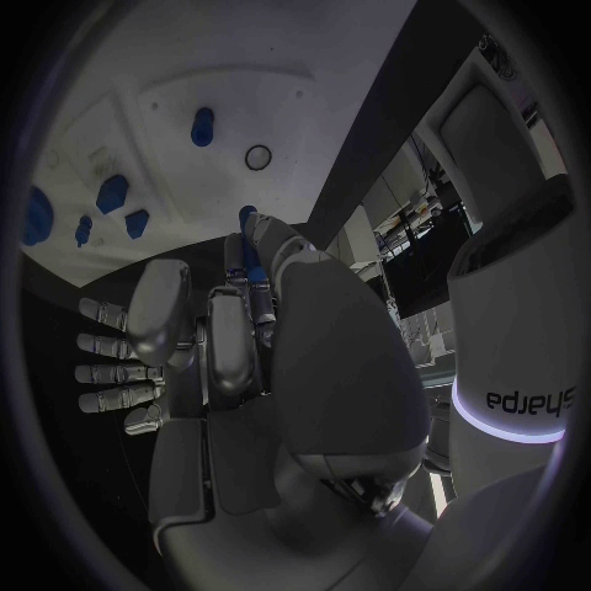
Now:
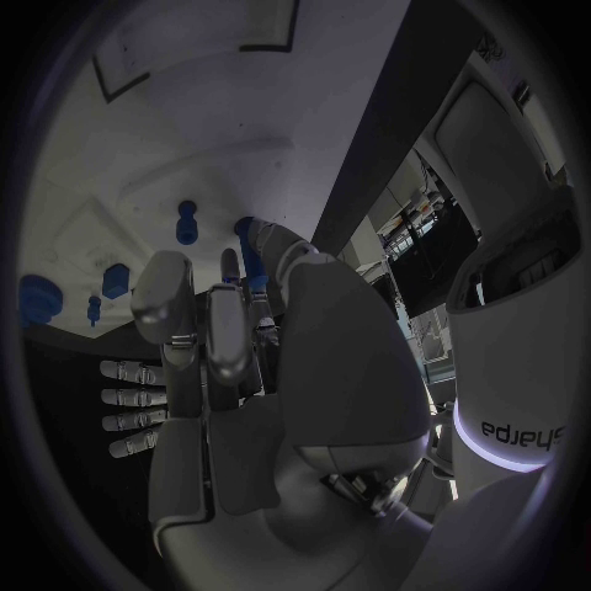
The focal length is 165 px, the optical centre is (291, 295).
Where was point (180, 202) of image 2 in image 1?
[199, 108]
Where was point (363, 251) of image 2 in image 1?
[359, 249]
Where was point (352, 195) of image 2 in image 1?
[361, 156]
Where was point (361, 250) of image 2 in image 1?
[356, 247]
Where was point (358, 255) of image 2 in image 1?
[353, 251]
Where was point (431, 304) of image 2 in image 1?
[423, 307]
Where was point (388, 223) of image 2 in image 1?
[386, 222]
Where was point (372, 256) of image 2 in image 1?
[367, 255]
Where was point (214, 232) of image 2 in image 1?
[225, 156]
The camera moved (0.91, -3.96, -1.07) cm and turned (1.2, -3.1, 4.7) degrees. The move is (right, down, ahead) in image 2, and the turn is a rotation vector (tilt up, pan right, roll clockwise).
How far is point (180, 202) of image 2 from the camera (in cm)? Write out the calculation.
Same point in image 1: (199, 108)
Lens distortion: too large to triangulate
Estimated depth ≈ 8.3 cm
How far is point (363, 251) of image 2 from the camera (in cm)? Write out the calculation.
Same point in image 1: (359, 249)
Lens distortion: too large to triangulate
Estimated depth ≈ 127.9 cm
